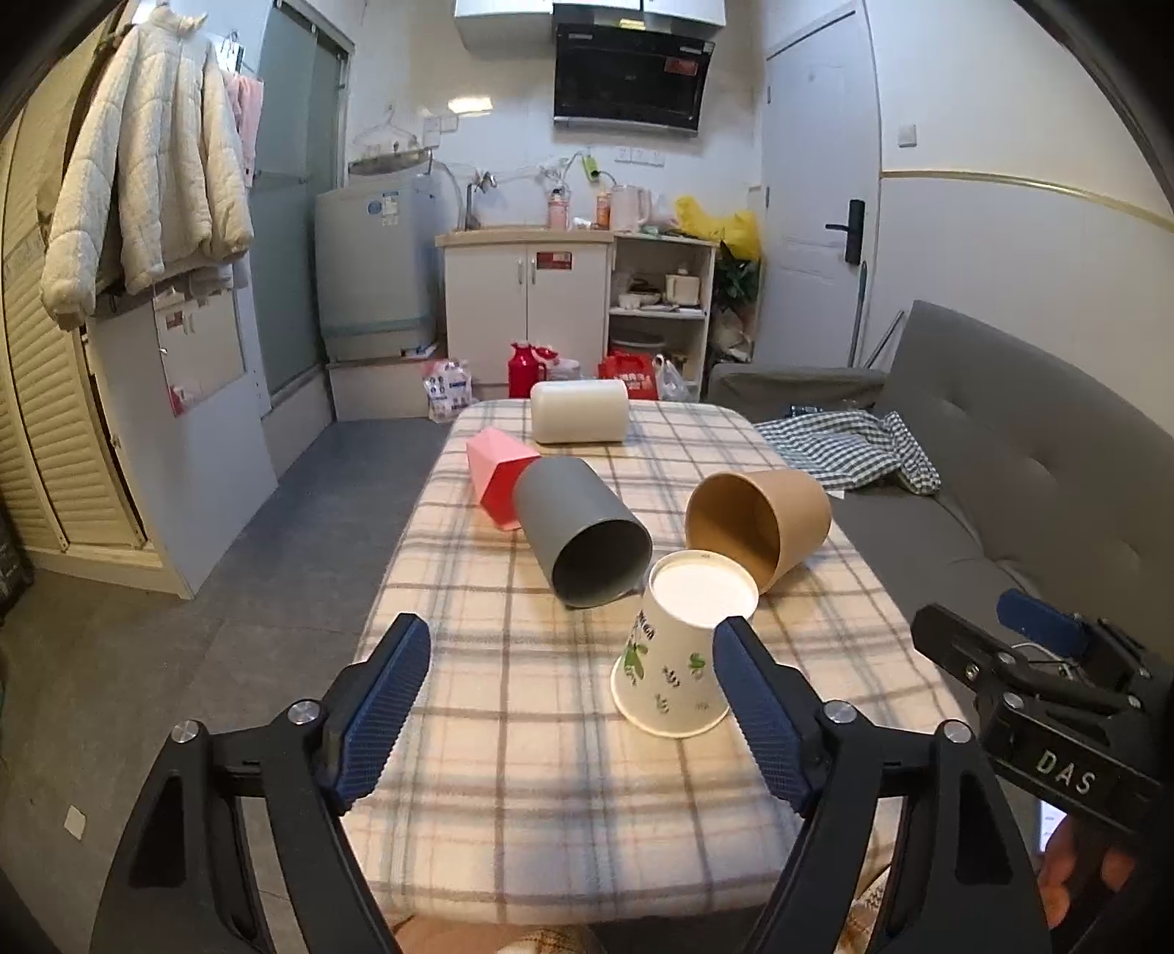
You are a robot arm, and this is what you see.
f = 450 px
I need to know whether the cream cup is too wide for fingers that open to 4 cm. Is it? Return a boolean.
True
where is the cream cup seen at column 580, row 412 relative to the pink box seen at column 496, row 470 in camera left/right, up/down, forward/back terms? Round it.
7 cm right, 7 cm up, 14 cm forward
